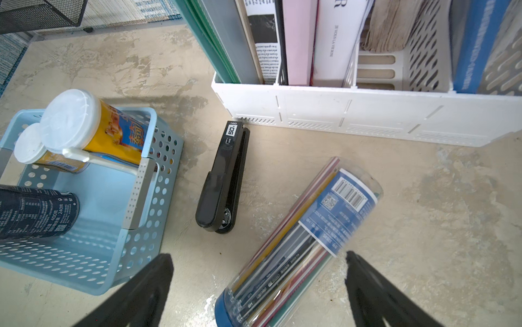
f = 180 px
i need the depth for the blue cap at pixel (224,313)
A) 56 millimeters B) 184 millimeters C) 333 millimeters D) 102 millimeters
B)
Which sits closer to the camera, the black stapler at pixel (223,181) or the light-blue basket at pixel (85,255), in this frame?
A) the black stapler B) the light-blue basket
A)
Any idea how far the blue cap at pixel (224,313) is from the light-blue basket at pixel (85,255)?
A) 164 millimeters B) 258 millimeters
B)
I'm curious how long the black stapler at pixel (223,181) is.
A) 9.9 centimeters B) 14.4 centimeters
B)
